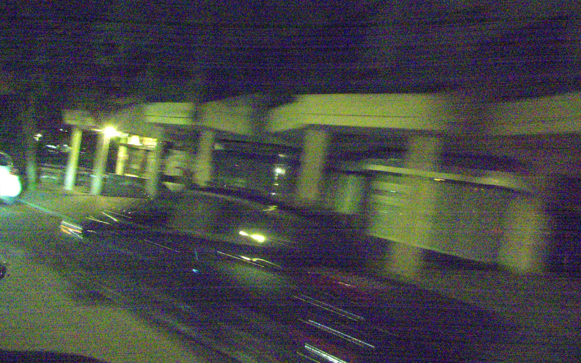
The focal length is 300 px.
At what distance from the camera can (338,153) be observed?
10360 millimetres

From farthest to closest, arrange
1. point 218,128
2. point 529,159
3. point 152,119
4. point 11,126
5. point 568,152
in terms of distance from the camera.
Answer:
1. point 11,126
2. point 152,119
3. point 218,128
4. point 529,159
5. point 568,152

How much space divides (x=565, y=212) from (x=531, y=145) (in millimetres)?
5773

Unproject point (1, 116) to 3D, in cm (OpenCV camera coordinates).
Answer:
(-1957, -479, 2016)

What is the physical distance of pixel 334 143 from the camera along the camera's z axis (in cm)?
1024

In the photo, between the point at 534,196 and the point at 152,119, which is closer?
the point at 534,196

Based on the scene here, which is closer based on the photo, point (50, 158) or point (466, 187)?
point (466, 187)

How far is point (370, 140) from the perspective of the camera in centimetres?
857

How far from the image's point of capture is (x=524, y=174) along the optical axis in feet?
22.7

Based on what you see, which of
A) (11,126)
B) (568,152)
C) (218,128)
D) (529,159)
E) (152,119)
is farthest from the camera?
(11,126)

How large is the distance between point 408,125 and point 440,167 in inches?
83.8

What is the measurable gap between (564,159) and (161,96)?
432 inches

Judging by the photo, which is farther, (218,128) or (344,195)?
(344,195)

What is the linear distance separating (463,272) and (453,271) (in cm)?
18

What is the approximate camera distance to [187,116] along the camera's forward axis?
8610mm

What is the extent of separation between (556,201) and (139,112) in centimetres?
1468

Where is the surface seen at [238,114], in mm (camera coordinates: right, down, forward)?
(-1549, -2114, 8678)

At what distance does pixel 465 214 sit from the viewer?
690 centimetres

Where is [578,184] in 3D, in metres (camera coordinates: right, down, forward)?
(8.21, -0.13, 8.54)

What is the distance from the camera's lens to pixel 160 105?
919 centimetres

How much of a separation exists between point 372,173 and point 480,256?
136 inches

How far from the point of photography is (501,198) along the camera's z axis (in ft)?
22.2

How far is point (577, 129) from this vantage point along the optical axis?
491 cm
